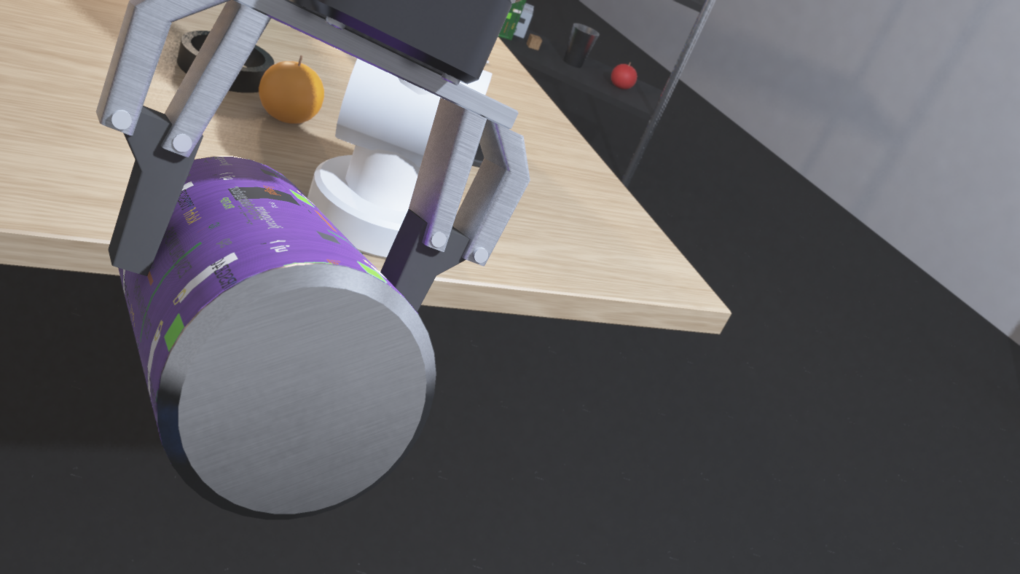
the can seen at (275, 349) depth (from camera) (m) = 0.22
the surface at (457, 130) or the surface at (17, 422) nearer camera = surface at (457, 130)
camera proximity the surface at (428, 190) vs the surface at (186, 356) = surface at (186, 356)
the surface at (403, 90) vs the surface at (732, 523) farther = surface at (732, 523)
